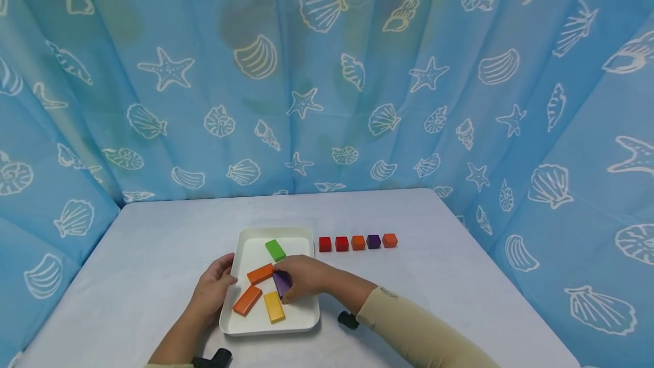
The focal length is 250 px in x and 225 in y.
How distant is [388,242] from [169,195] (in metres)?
0.658

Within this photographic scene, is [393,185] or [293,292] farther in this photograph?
[393,185]

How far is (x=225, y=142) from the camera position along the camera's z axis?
67.9 centimetres

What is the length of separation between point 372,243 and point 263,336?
1.127 ft

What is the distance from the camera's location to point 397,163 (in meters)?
0.823

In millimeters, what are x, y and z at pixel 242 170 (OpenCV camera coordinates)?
(-232, -47, 747)

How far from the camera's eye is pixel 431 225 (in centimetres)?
74.6

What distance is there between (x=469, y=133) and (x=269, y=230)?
2.213 feet

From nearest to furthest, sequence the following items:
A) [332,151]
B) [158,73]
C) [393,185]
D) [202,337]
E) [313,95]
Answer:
[202,337], [158,73], [313,95], [332,151], [393,185]

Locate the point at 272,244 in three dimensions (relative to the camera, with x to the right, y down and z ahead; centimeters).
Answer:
(-12.5, 16.9, 65.0)

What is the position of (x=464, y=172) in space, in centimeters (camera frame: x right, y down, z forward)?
(47.4, -4.4, 83.6)

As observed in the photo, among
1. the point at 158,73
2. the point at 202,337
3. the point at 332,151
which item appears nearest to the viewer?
the point at 202,337

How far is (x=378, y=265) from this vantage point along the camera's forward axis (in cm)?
63.1

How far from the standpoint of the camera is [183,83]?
55.1 cm

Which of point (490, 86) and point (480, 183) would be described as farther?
point (480, 183)

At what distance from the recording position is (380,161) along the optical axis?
31.62 inches

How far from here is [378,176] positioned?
0.839 meters

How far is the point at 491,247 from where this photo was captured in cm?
70.6

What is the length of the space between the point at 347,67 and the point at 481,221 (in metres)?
0.631

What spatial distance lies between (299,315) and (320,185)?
43.5 centimetres

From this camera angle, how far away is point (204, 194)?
0.778 metres

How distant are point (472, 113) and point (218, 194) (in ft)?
2.645

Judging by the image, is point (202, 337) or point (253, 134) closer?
point (202, 337)
